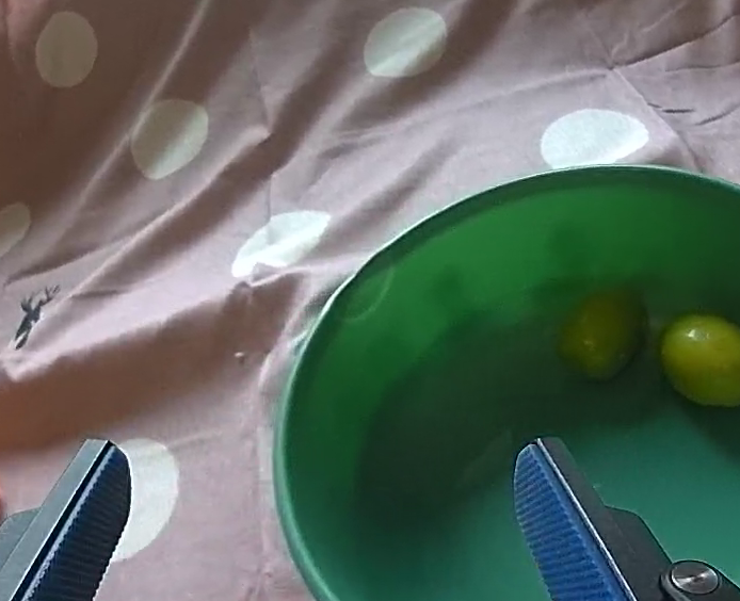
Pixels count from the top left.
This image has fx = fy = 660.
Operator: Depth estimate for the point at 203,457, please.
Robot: 0.312 metres.
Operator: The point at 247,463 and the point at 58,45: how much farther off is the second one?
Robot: 0.240 metres.
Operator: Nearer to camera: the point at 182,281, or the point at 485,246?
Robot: The point at 485,246.
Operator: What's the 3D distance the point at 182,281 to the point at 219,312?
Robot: 0.078 metres.
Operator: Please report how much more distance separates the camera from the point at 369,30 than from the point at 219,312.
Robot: 0.149 metres.
